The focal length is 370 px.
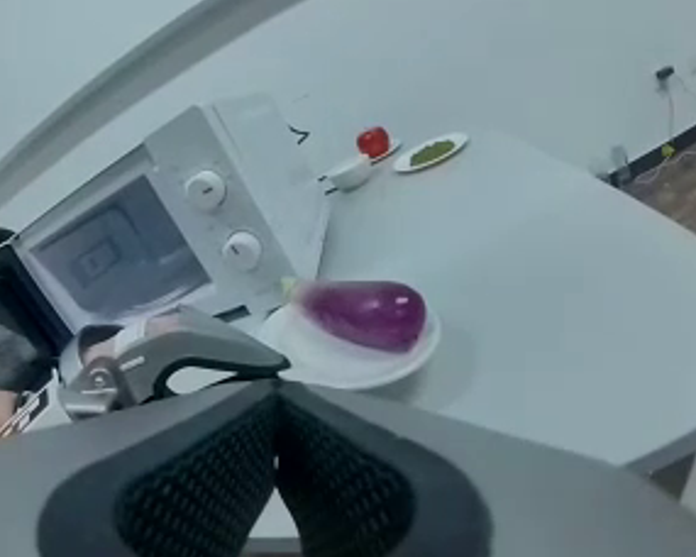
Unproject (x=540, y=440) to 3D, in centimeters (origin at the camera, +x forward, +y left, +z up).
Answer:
(19.5, -10.6, -9.1)

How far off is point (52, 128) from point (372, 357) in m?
1.885

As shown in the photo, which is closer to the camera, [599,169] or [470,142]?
[470,142]

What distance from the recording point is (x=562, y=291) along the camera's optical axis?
27.6cm

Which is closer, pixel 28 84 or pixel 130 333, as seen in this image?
pixel 130 333

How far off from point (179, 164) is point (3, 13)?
5.731 ft

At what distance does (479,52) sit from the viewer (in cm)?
126.0

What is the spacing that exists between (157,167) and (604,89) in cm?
178.6

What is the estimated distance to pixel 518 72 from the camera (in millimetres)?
1301

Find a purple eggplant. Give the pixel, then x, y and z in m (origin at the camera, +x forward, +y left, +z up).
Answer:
[367, 311], at (0.258, -0.014, -0.023)

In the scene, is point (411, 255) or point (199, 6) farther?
point (199, 6)

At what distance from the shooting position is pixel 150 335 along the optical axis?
221 millimetres

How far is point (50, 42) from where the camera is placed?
1.018m

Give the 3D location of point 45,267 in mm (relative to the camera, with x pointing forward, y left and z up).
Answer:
(472, 475, -2)

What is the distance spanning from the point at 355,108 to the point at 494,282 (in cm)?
123.1

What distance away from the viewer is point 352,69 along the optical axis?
1.280m

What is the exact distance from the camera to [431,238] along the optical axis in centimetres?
43.8

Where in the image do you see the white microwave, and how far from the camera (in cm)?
(155, 230), 45.6 cm

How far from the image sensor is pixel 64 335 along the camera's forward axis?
1.631 ft
